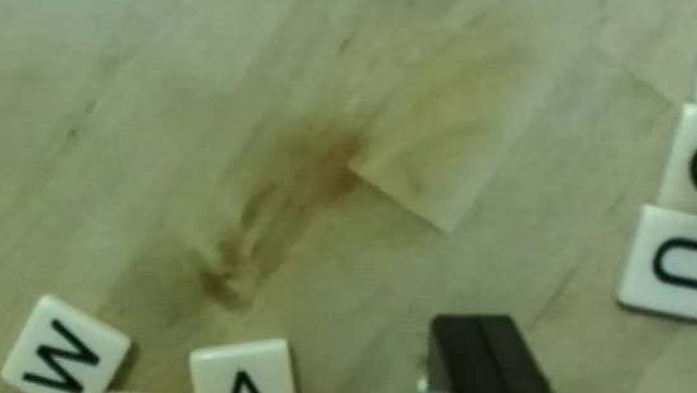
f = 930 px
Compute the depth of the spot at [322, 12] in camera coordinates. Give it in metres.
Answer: approx. 0.165m
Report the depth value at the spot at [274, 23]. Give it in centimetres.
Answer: approx. 16.5cm
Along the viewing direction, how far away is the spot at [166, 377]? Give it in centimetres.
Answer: approx. 17.4cm
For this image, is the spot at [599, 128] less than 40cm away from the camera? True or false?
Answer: true
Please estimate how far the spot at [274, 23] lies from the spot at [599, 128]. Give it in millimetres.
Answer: approx. 61mm
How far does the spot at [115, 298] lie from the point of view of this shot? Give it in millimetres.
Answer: approx. 172mm
